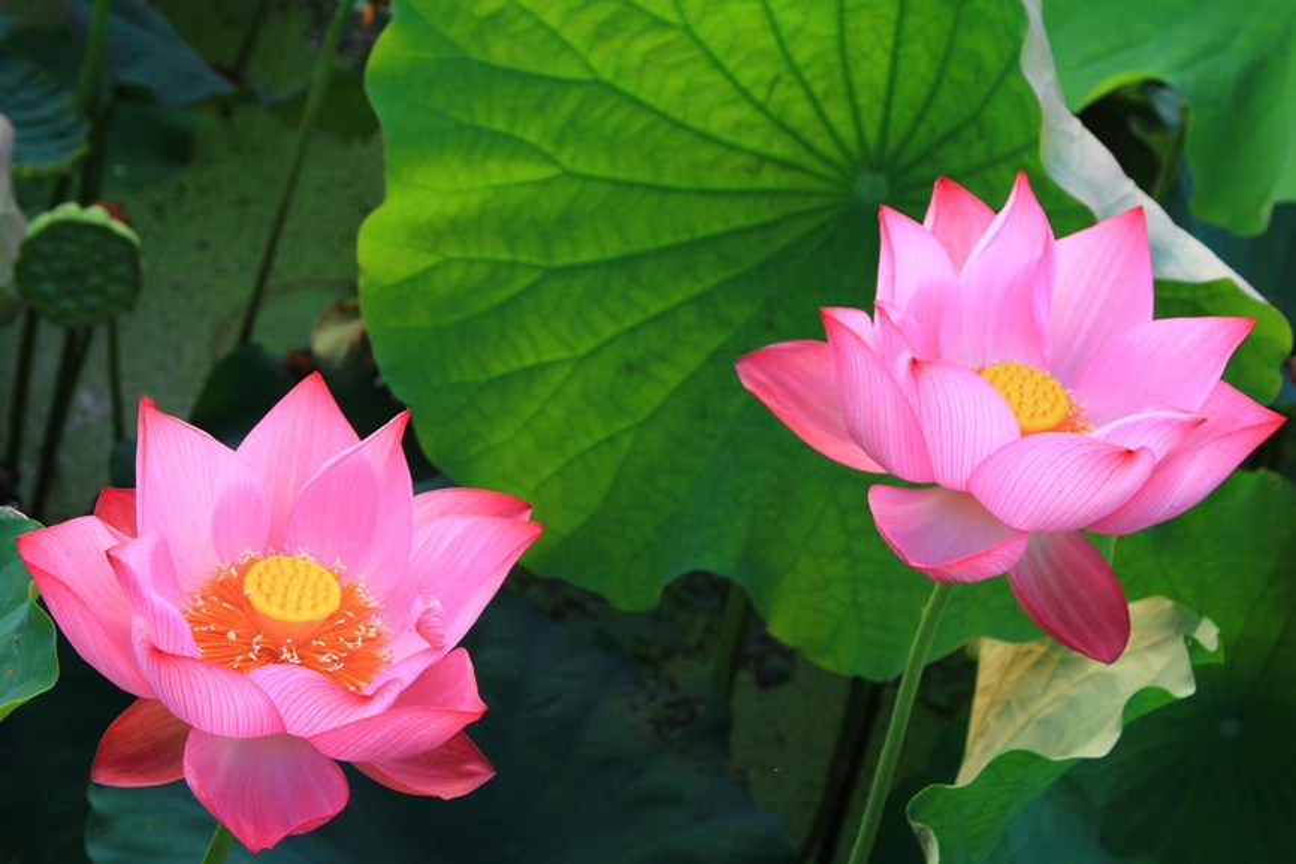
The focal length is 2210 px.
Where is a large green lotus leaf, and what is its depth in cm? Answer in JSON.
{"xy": [1050, 724], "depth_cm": 101.4}
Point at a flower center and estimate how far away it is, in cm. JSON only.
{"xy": [289, 619], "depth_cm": 81.2}
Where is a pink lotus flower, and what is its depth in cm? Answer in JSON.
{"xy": [1017, 404], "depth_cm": 91.1}
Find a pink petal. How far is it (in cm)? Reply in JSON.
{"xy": [196, 497], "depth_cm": 82.8}
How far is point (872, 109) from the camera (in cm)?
112.7
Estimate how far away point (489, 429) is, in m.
1.202
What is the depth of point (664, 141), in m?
1.169
